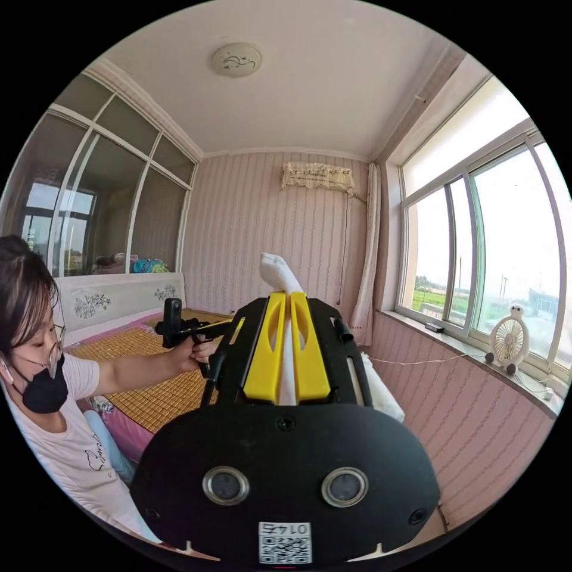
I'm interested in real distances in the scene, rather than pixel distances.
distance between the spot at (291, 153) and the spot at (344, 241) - 1.63 m
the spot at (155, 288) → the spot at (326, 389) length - 2.44 m
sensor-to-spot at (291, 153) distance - 2.10 m
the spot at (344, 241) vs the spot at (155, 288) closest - the spot at (155, 288)
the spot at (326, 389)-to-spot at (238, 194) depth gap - 2.16 m
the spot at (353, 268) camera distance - 2.26 m
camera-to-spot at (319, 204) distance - 2.18 m
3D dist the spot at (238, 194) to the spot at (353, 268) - 2.02 m
